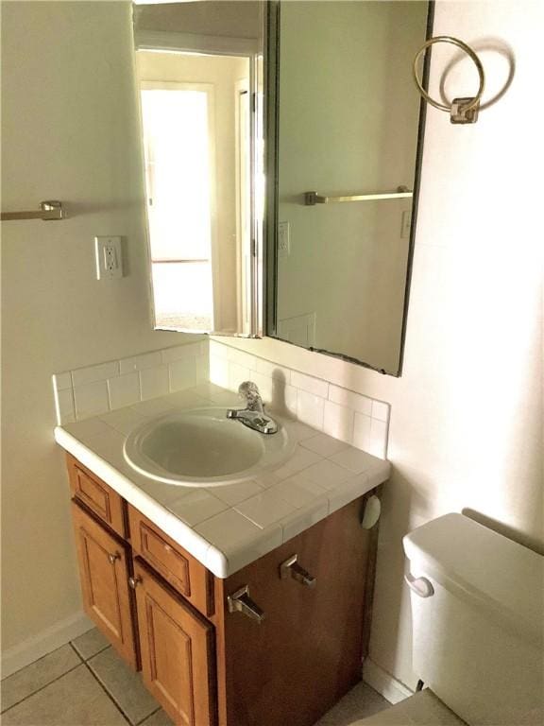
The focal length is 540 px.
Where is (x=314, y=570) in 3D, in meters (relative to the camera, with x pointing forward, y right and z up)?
(1.31, 0.10, -0.50)

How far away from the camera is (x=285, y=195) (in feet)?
5.12

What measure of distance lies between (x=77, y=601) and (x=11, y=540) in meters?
0.35

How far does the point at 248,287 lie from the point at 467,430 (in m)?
0.77

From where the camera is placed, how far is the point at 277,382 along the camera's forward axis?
1.64m

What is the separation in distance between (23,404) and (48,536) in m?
0.44

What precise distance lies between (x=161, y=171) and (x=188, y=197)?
100mm

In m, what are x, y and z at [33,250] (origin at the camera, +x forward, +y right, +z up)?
(1.41, -0.62, 0.29)

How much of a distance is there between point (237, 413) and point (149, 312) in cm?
44

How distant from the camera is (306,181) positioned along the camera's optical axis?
1543 millimetres

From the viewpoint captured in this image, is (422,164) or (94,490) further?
(94,490)

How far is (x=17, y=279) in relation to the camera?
1.40 meters

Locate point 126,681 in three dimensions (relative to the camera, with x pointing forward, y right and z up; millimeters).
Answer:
(1648, -445, -968)

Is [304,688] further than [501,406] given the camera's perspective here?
Yes

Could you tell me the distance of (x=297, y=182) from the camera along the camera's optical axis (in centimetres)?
155

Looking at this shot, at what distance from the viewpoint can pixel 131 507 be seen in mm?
1327

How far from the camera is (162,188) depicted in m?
1.56

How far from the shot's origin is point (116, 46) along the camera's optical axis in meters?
1.43

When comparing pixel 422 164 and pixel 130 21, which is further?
pixel 130 21

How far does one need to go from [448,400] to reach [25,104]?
1.23 metres

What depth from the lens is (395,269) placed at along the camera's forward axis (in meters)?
1.29
